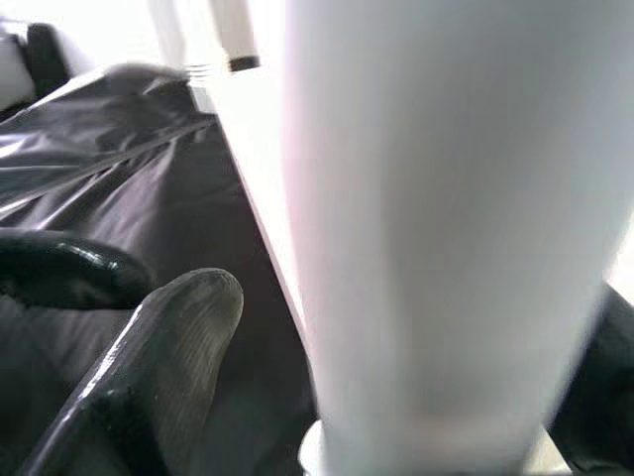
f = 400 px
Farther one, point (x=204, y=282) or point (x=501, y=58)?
It would be point (x=204, y=282).

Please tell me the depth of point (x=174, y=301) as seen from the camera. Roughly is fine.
8 centimetres from the camera.

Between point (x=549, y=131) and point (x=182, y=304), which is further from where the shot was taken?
I think point (x=182, y=304).

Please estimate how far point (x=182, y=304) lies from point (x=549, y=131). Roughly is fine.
approx 6 centimetres

